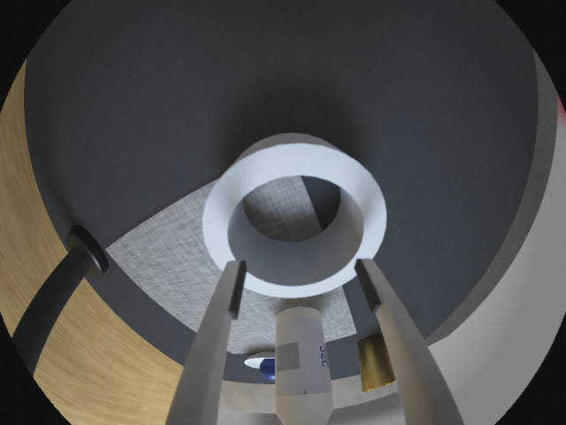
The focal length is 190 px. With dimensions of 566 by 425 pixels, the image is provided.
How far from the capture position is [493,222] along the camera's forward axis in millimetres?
163

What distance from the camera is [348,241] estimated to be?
0.118 m

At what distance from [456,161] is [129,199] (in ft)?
1.059

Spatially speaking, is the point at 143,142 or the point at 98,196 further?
the point at 98,196

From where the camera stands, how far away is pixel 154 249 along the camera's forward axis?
0.543ft

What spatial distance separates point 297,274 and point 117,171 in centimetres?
18.5

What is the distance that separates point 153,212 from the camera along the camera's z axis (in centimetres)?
14.5

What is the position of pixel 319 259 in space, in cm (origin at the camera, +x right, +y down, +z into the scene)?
(2.7, 3.5, 13.3)

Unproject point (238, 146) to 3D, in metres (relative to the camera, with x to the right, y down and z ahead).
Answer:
(-0.031, -0.046, 0.121)

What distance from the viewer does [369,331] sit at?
281mm

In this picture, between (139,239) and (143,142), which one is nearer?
(143,142)

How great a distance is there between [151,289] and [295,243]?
22.2 centimetres

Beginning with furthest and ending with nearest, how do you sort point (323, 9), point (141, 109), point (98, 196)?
point (98, 196)
point (141, 109)
point (323, 9)

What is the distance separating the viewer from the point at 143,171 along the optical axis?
125 millimetres

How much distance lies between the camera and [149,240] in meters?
0.160

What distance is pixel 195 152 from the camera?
0.399ft

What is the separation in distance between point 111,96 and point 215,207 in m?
0.149
